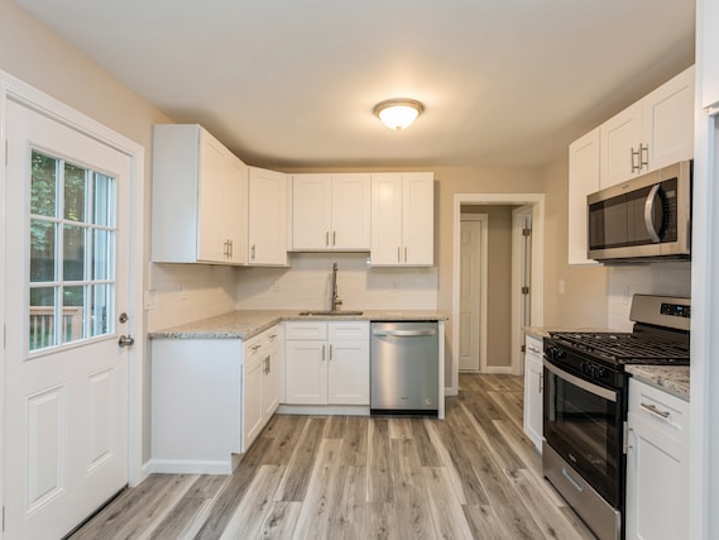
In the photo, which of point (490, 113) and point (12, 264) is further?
point (490, 113)

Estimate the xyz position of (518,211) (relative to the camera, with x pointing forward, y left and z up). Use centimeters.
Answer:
(478, -202, 74)

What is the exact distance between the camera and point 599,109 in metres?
2.52

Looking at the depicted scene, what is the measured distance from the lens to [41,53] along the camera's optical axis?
168 centimetres

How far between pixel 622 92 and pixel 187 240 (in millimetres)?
2881

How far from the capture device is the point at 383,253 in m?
3.74

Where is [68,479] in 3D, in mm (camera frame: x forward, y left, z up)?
(1857, 1430, -1033)

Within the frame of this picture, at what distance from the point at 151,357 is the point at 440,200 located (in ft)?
9.84

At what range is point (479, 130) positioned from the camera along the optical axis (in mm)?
2939

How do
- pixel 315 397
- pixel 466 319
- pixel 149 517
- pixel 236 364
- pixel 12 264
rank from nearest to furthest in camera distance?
pixel 12 264 → pixel 149 517 → pixel 236 364 → pixel 315 397 → pixel 466 319

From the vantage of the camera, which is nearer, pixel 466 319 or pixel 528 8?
pixel 528 8

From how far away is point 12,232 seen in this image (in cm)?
154

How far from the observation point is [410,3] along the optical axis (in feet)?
5.04

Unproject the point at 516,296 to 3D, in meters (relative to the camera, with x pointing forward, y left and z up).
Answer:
(4.85, -2.01, -0.34)

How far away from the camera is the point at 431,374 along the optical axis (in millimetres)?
3409

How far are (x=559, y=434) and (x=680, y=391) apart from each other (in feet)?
3.31

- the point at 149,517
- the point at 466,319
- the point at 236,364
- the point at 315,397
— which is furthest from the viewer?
the point at 466,319

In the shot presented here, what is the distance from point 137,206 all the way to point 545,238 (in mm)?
3650

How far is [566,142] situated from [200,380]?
340cm

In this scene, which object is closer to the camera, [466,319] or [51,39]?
[51,39]

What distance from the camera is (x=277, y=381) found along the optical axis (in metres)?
3.39

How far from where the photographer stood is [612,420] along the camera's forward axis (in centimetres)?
173

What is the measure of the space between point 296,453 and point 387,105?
8.21 feet
